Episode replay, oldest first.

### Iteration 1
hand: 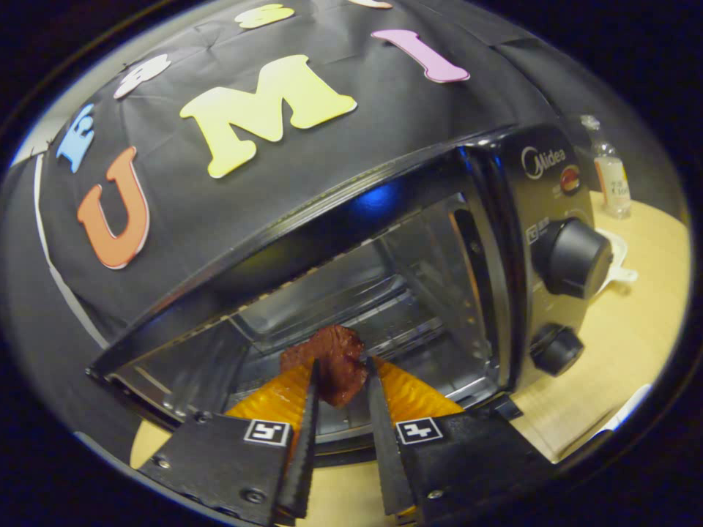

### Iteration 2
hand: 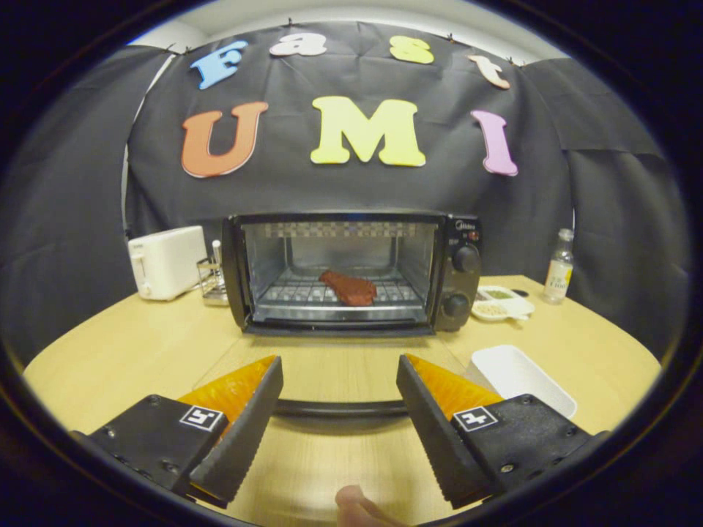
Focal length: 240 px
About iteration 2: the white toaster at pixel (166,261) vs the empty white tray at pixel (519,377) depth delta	22.5 cm.
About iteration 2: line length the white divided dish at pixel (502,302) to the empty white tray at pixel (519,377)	26.0 cm.
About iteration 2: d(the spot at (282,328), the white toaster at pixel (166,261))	34.8 cm.
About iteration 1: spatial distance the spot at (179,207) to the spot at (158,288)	23.0 cm.
